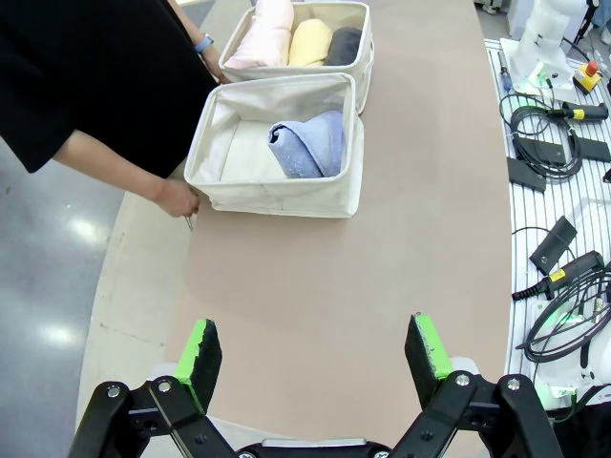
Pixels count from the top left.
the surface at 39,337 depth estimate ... 163.9 centimeters
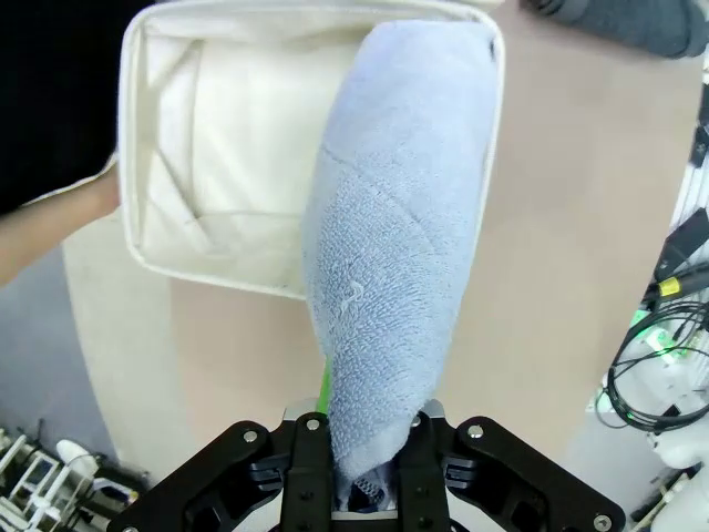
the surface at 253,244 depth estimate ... 37.7 centimeters
